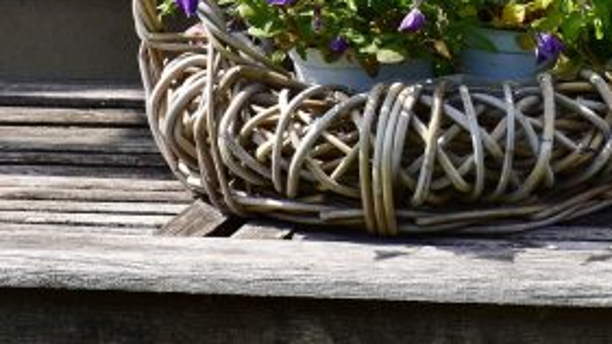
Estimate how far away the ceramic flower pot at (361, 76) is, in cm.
584.8
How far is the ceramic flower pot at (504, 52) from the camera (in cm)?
587.9
